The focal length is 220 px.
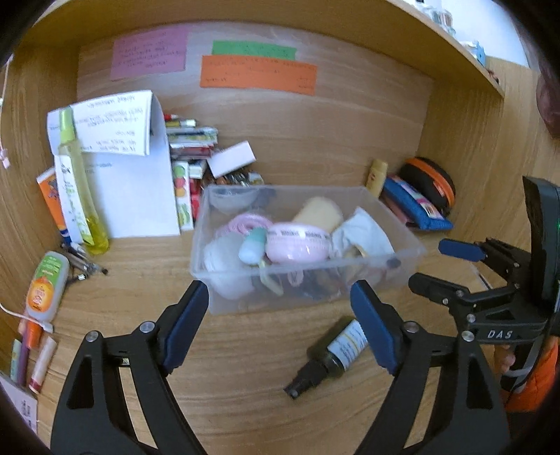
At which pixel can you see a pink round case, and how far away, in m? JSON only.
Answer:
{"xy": [298, 242], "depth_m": 0.184}

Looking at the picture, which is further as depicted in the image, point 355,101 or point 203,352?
point 355,101

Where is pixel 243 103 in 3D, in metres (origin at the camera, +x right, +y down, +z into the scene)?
(-0.066, -0.218, 0.334)

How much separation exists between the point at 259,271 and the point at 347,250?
119mm

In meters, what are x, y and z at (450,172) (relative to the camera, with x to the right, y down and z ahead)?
(0.394, -0.126, 0.371)

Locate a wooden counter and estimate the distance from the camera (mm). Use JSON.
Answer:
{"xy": [245, 350], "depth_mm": 182}

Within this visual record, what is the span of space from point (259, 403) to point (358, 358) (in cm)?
10.8

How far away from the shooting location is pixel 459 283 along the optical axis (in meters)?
0.275

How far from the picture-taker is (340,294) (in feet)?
0.779

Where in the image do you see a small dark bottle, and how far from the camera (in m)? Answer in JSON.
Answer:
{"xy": [333, 354], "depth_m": 0.149}

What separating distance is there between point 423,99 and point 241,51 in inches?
17.38

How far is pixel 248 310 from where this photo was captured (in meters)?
0.215

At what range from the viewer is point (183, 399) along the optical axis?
5.05 inches

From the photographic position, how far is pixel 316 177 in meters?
0.456

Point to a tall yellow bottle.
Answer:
(79,196)

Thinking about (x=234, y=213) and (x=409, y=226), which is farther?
(x=409, y=226)

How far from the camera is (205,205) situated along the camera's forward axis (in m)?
0.252

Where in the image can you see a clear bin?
(301, 280)

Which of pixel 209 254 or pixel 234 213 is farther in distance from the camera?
pixel 234 213

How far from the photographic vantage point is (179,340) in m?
0.070

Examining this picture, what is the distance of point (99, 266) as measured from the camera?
21.7 cm

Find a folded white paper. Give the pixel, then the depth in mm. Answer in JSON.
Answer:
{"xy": [140, 196], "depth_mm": 258}

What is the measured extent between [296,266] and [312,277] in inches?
1.03
